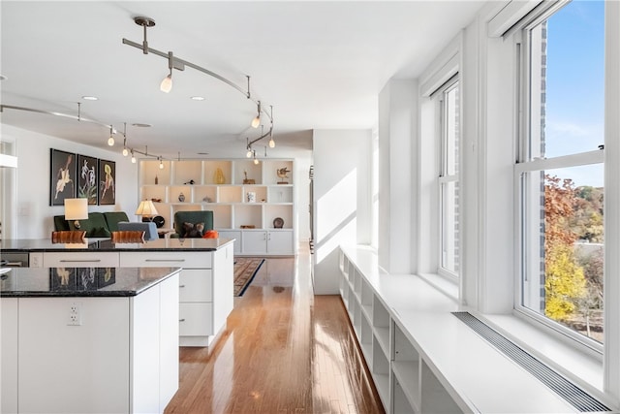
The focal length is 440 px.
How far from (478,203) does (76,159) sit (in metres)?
7.80

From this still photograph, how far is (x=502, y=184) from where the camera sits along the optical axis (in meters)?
2.32

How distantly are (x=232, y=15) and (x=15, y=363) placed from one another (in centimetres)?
208

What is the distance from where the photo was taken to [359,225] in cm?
629

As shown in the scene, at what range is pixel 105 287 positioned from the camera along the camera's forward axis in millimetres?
2086

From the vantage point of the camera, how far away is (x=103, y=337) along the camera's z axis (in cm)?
202

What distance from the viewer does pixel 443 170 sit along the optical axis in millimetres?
3607

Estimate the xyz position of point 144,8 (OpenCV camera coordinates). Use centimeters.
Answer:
(-92, -111, 247)

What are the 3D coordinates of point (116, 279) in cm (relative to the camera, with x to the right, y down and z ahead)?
(-100, 37, 229)

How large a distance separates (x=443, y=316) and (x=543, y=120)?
1099 millimetres

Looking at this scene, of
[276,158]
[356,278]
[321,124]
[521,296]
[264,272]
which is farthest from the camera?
[276,158]

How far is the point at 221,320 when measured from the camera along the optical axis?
4160 mm

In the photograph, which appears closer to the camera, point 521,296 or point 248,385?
point 521,296

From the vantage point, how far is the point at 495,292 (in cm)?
234

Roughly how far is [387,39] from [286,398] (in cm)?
243

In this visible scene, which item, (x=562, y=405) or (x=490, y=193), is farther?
(x=490, y=193)

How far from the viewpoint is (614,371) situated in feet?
4.43

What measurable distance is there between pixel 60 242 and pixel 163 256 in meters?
1.27

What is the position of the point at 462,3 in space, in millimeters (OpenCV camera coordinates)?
(813, -1084, 2361)

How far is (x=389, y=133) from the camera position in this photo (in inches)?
150

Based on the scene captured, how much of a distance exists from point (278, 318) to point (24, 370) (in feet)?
9.94

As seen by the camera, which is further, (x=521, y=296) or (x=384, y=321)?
(x=384, y=321)

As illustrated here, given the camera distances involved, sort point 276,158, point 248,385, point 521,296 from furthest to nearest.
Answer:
point 276,158
point 248,385
point 521,296
